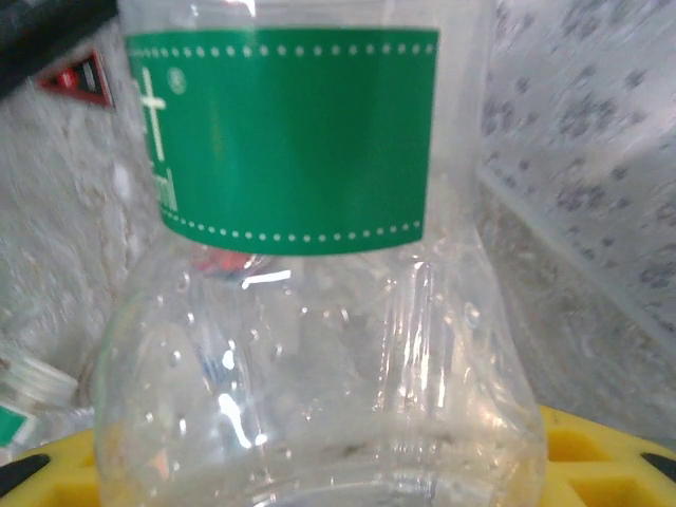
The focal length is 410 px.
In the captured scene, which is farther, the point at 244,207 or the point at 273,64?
the point at 244,207

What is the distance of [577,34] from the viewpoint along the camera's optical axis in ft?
1.016

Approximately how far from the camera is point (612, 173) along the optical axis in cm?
36.7

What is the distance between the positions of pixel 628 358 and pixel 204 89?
0.458 metres

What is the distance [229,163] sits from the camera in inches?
5.12

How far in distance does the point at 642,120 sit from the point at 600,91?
4.0 cm

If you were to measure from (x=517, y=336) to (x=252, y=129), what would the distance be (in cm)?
34.1

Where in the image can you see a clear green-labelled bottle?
(306, 317)

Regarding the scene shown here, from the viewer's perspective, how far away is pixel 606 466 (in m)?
0.059

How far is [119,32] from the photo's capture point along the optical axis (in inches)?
15.11

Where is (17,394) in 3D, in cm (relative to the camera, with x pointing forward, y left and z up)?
(25.3, 19.9, -8.7)

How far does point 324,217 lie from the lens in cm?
14.8

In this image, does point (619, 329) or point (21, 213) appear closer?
point (21, 213)

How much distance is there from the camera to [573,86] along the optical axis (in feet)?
1.109

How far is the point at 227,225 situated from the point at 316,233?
0.102 ft

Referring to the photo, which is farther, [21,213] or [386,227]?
[21,213]

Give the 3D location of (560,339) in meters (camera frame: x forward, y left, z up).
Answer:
(0.392, -0.212, -0.082)

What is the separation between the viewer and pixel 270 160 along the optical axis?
130 mm
